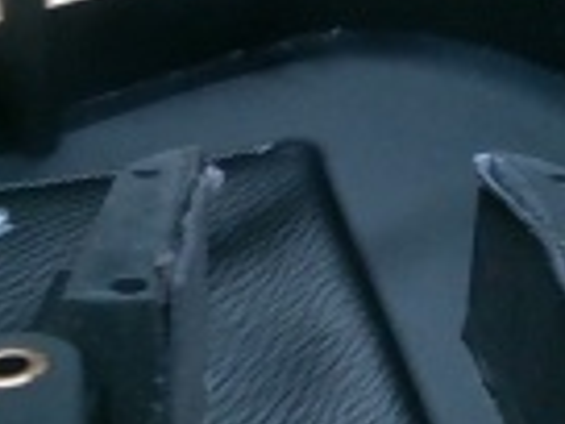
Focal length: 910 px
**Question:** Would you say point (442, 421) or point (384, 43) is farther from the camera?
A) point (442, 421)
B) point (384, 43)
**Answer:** B

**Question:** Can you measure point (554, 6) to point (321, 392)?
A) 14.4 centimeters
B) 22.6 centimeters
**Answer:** A

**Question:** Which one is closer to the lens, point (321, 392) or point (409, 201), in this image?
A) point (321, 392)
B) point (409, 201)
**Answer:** A

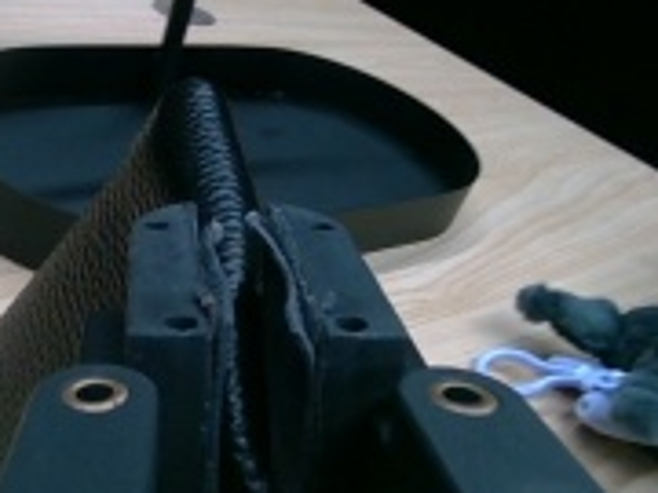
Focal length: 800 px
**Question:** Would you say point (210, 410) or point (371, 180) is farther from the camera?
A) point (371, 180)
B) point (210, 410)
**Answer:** A

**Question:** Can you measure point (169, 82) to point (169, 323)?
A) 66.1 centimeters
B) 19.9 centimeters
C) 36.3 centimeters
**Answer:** C

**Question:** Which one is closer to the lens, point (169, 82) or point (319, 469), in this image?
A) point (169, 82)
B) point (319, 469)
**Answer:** B

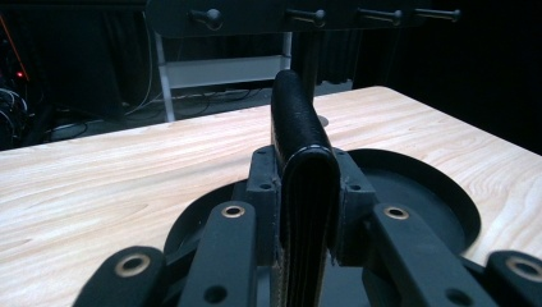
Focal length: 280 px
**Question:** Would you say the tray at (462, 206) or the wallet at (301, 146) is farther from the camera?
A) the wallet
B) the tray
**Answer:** B

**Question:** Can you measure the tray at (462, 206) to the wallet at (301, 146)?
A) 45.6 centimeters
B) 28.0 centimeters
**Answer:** B

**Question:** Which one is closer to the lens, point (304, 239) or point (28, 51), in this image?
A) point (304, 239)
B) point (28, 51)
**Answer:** A

